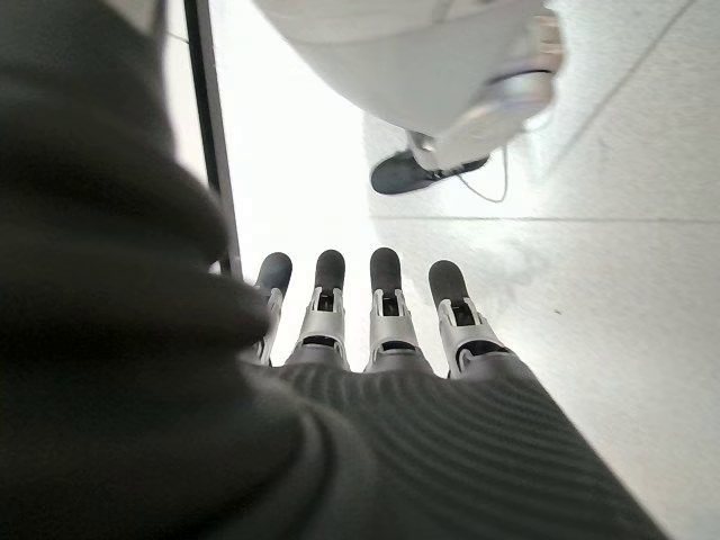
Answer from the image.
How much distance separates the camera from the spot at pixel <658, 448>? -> 0.508 m.
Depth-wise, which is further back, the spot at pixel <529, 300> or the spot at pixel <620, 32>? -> The spot at pixel <529, 300>.
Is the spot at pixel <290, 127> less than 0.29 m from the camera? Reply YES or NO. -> NO.
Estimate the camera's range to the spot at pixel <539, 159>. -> 0.471 m.
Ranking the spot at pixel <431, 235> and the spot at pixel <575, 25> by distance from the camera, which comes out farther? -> The spot at pixel <431, 235>.
